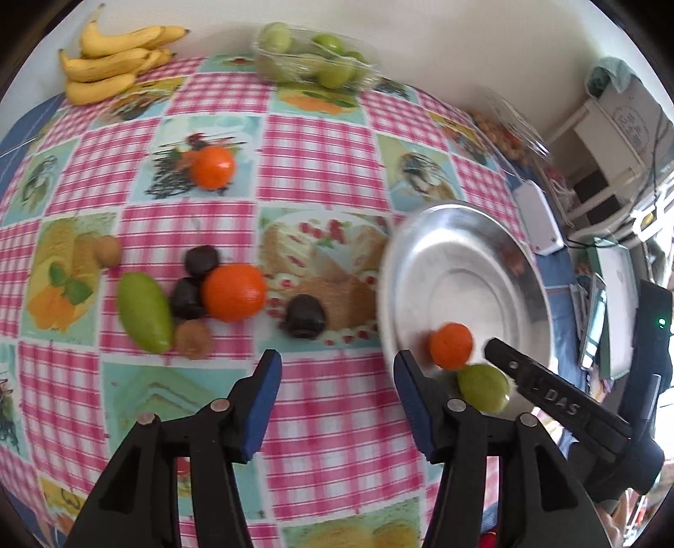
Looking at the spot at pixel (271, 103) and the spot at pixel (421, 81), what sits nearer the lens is the spot at pixel (271, 103).
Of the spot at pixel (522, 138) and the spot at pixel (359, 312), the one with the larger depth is the spot at pixel (522, 138).
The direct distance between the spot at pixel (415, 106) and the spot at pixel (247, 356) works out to 438 mm.
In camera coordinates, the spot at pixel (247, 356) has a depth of 163 mm.
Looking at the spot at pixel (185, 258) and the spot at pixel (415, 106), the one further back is the spot at pixel (415, 106).
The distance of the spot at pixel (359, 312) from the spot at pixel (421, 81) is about 460 mm.
